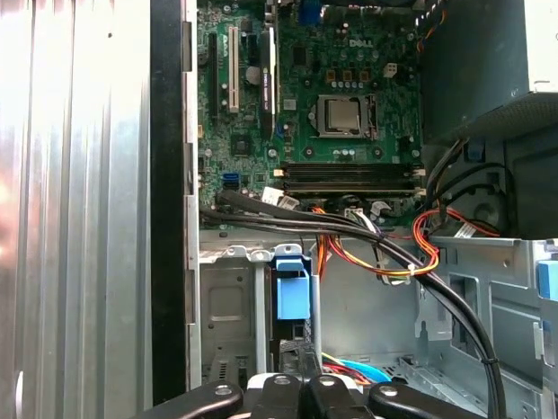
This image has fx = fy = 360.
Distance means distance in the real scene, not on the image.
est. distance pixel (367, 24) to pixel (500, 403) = 14.7 inches
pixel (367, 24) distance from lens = 15.4 inches
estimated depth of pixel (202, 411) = 3.6 inches
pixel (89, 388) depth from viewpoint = 14.0 inches
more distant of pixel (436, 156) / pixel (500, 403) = pixel (436, 156)
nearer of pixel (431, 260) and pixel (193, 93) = pixel (193, 93)
